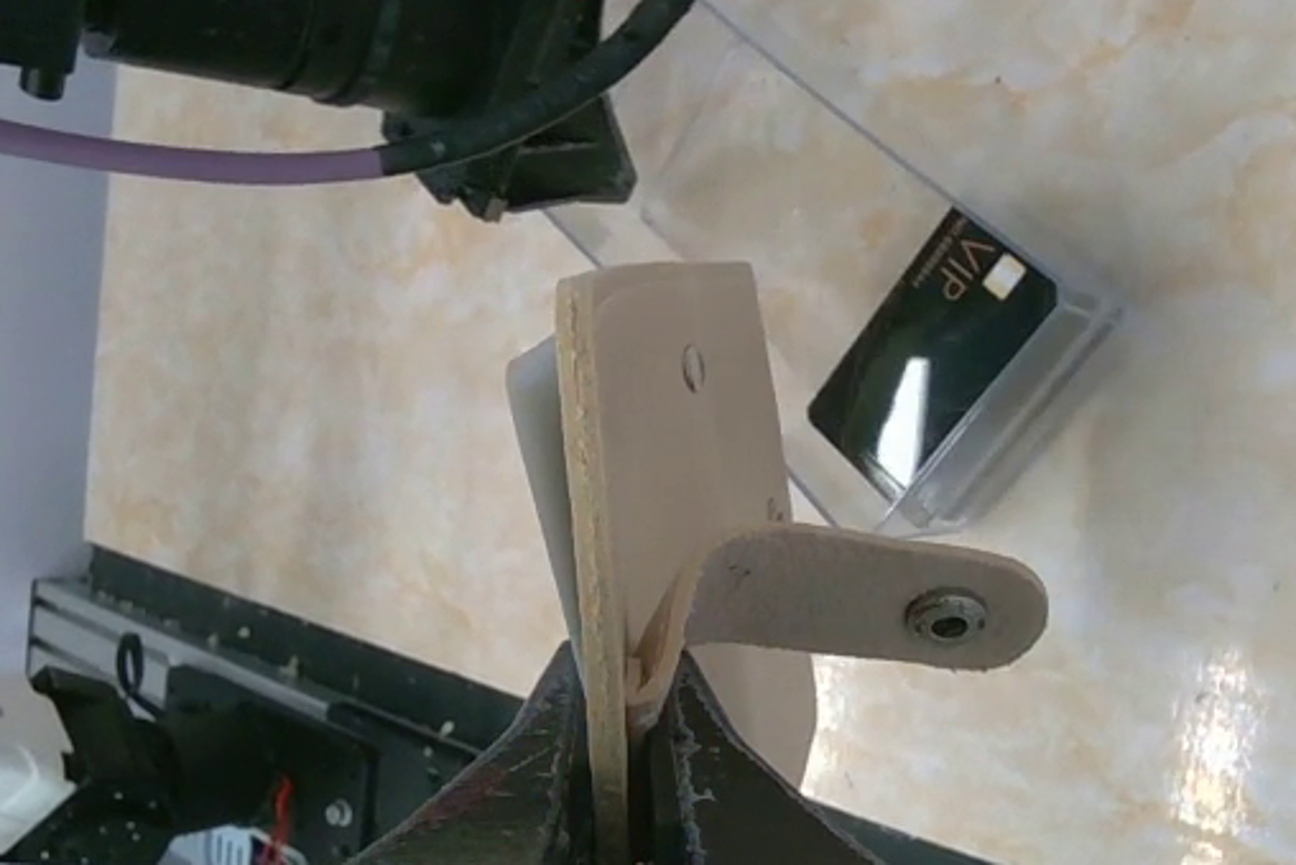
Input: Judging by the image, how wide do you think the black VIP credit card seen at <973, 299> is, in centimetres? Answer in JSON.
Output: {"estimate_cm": 4.5}
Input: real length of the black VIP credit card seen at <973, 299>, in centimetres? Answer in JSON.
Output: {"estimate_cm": 8.4}
